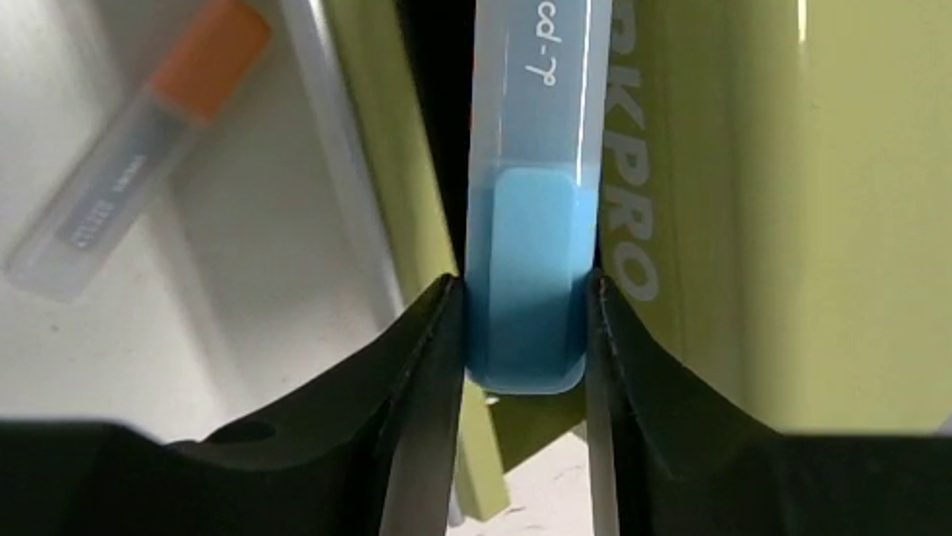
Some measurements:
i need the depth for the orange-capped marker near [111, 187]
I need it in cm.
about 25.3cm

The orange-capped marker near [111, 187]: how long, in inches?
about 4.7in

